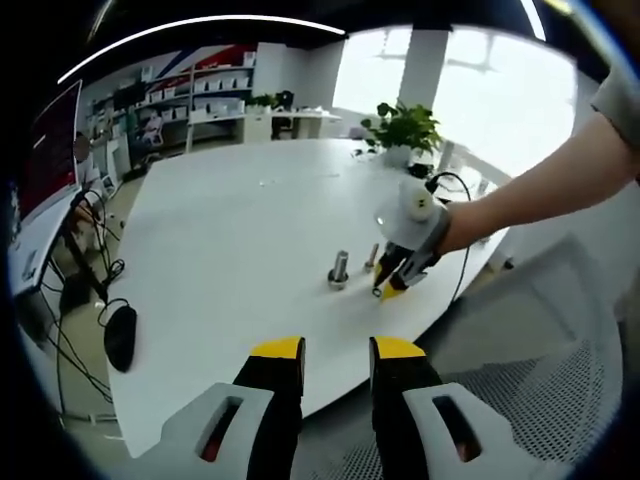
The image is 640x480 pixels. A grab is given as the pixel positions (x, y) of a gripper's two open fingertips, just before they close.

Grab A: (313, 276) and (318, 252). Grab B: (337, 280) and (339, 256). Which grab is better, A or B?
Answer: B

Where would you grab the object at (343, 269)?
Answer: [[323, 266], [355, 271]]

